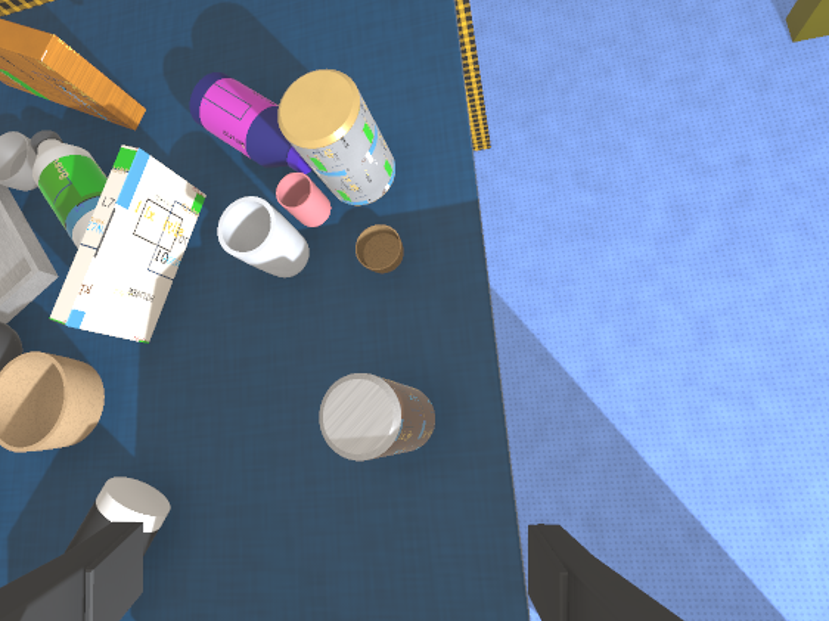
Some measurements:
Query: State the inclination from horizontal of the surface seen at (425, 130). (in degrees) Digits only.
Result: 0
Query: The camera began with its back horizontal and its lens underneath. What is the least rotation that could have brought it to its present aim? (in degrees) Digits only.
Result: 16
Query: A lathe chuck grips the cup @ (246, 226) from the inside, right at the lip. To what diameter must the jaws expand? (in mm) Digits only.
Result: 44
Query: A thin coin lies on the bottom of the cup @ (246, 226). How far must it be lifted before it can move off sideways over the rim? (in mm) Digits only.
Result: 75
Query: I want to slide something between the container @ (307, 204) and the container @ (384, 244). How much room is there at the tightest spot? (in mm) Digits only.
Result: 47
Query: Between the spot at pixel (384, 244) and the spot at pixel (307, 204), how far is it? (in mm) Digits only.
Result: 77
